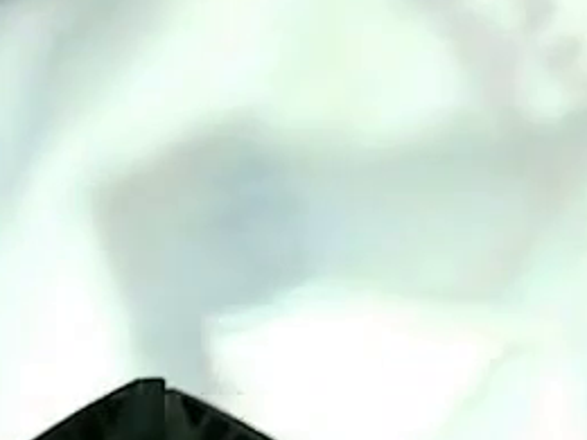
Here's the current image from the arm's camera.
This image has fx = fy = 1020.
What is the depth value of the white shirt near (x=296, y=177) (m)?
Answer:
0.219 m
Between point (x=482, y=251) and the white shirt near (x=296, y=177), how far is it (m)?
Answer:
0.043 m
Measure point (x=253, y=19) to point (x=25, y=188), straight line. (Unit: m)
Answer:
0.060 m
